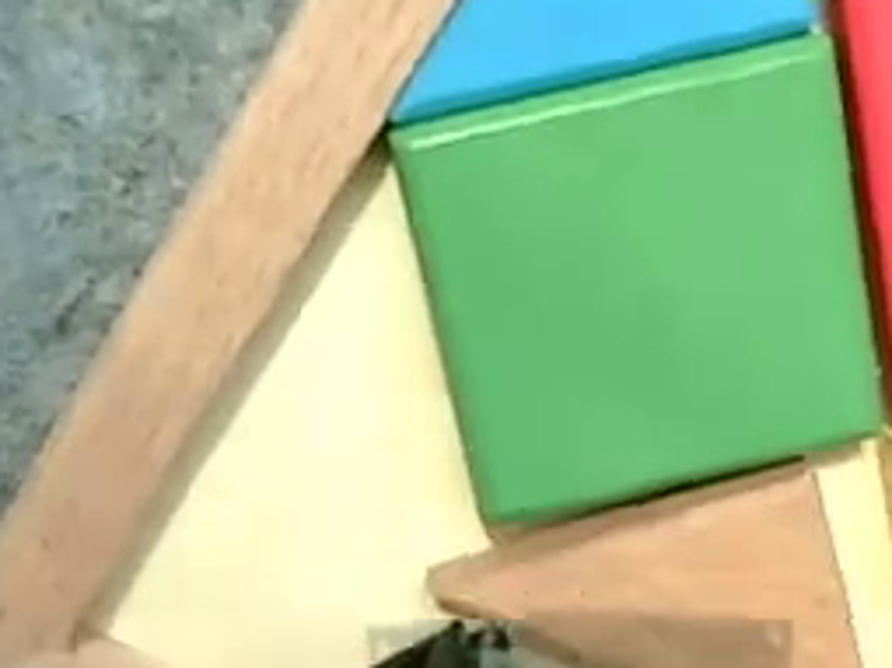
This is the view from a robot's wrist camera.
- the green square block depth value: 127mm.
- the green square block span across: 35mm.
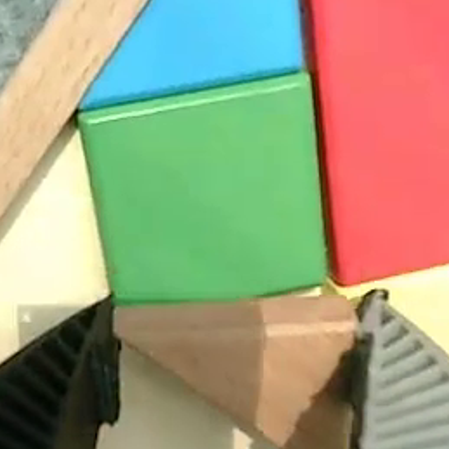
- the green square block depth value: 120mm.
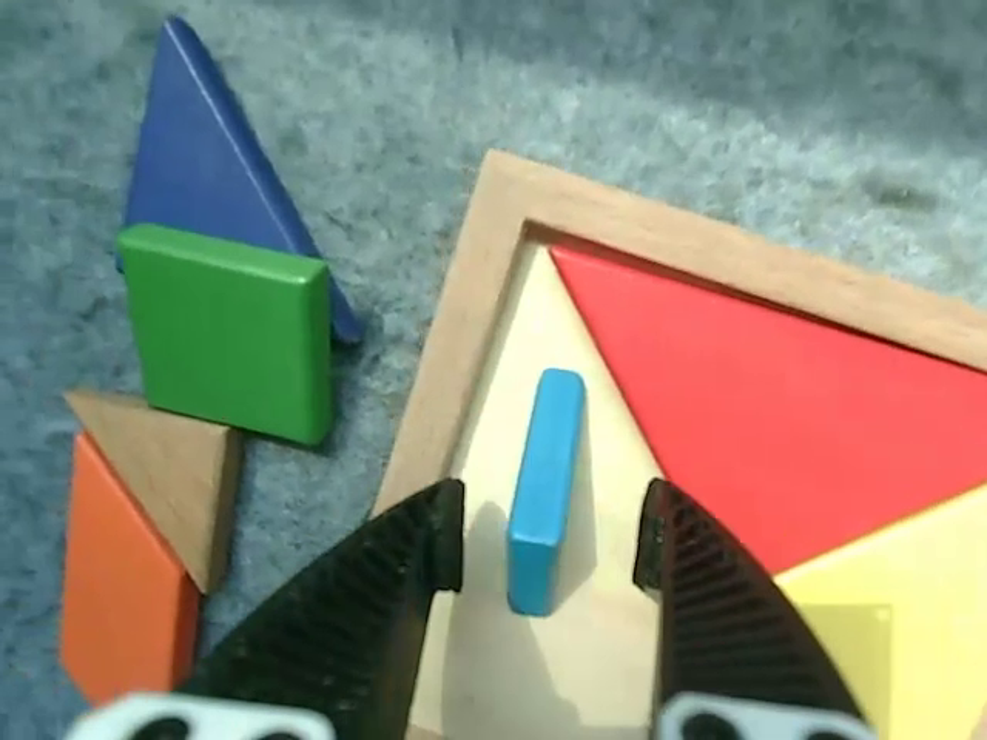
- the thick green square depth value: 119mm.
